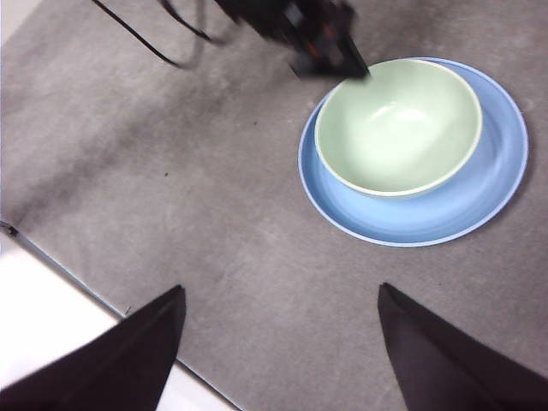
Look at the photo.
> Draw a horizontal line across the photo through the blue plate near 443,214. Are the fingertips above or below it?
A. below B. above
A. below
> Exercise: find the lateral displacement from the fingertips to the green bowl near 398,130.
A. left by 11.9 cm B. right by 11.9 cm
B. right by 11.9 cm
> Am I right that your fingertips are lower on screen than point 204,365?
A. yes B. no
B. no
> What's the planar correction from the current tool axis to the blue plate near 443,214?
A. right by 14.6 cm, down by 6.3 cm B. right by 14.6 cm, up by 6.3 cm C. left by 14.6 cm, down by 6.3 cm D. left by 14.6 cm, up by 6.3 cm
A. right by 14.6 cm, down by 6.3 cm
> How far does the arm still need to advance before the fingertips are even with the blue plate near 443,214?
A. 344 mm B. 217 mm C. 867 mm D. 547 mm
B. 217 mm
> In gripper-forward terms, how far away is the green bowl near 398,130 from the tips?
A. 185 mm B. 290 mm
B. 290 mm
